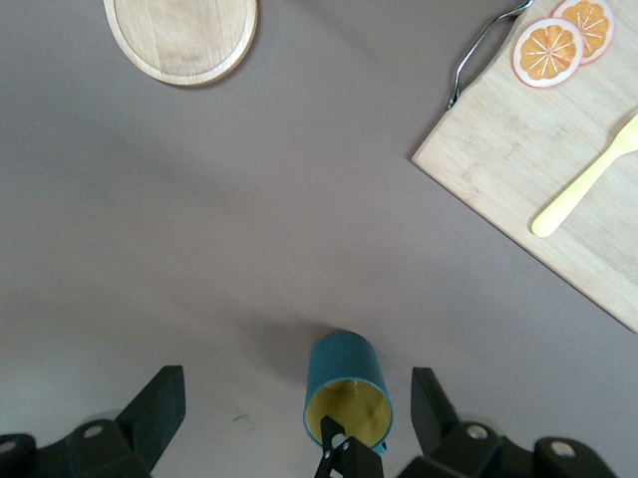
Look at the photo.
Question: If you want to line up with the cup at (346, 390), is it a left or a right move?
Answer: right

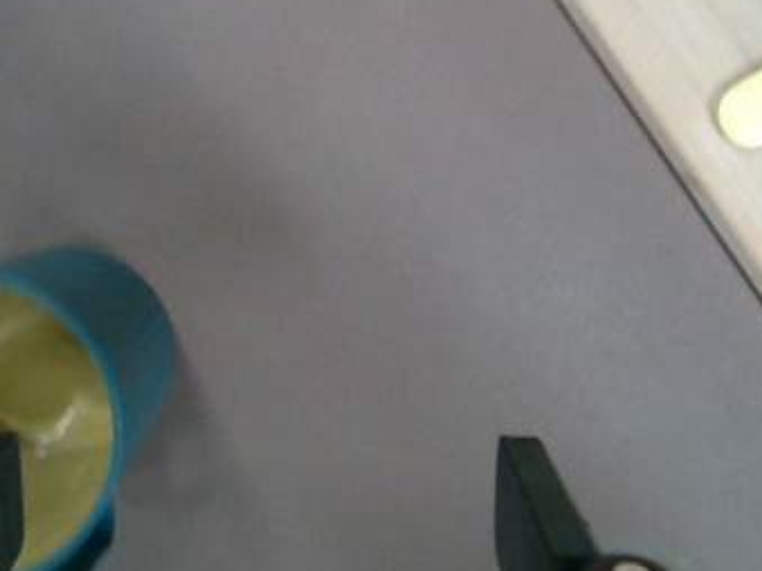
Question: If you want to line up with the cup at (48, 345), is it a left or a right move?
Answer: left

